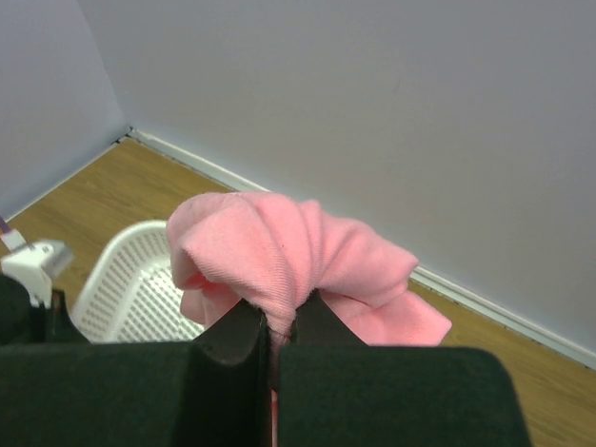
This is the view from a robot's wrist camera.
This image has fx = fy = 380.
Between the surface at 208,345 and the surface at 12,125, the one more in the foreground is the surface at 208,345.
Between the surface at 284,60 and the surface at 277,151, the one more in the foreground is the surface at 284,60.
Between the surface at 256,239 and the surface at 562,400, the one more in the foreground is the surface at 256,239.
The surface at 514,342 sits 63.2 cm from the camera.
